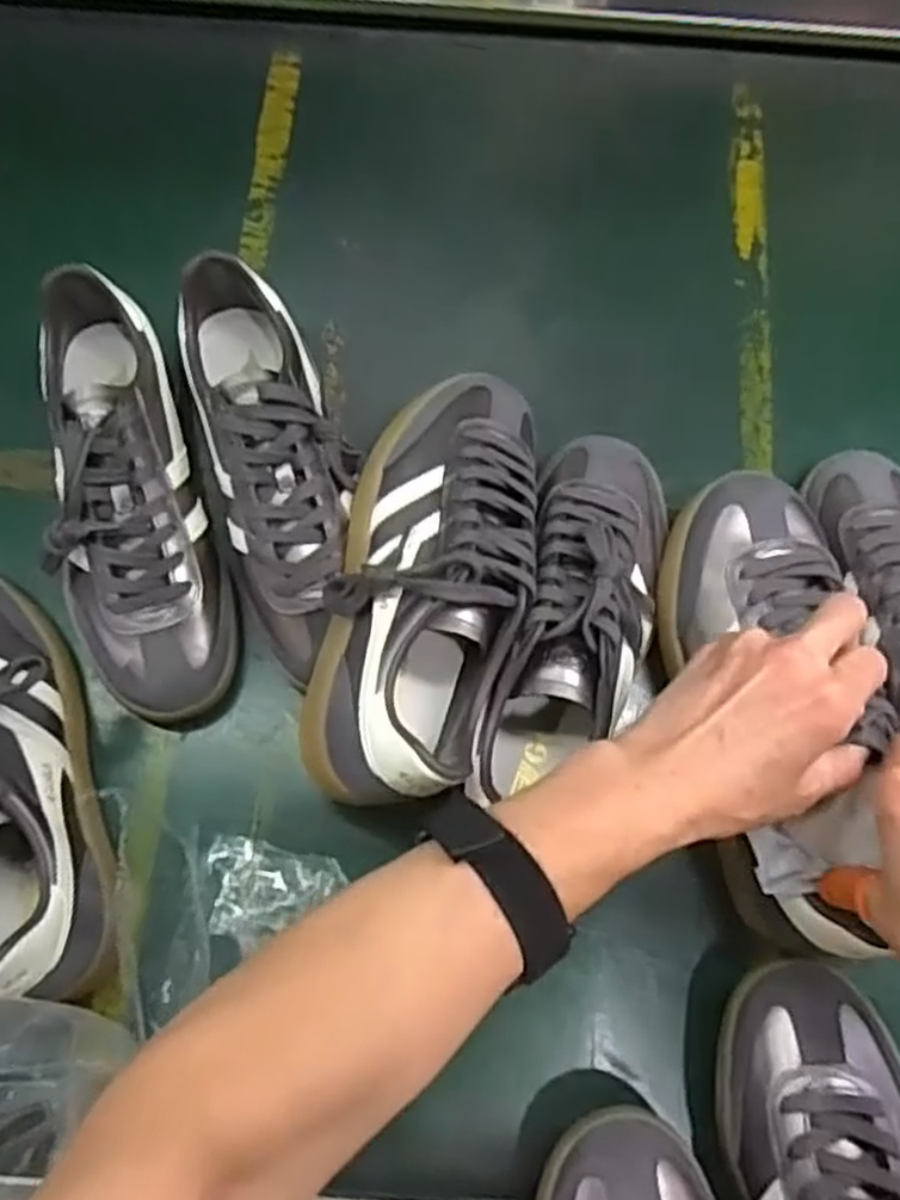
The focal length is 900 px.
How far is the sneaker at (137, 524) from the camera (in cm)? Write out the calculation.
Edges: (47, 273), (184, 725)
Physical size across the view ≈ 27.0 cm
Size in pixels = √((184 − 47)² + (725 − 273)²) = 472 px
Depth = focal length × physical size / size in pixels = 900 × 27.0 / 472 = 51.5 cm
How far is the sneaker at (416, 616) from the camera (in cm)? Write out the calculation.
Edges: (486, 374), (380, 806)
Physical size across the view ≈ 24.2 cm
Size in pixels = √((486 − 380)² + (806 − 374)²) = 445 px
Depth = focal length × physical size / size in pixels = 900 × 24.2 / 445 = 48.9 cm
